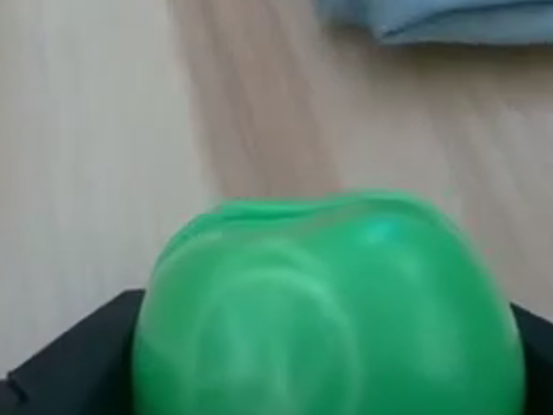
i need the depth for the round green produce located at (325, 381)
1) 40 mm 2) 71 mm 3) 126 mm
2)
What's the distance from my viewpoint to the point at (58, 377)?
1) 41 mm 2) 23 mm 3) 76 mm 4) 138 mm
3)
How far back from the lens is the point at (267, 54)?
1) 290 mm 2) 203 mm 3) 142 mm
3)
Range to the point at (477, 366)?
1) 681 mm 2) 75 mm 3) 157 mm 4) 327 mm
2)
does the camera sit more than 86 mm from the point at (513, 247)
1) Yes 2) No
1)
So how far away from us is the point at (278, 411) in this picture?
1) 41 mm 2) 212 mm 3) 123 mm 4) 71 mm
4)
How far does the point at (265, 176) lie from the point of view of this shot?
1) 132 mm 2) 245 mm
1)
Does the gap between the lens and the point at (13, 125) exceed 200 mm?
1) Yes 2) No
2)
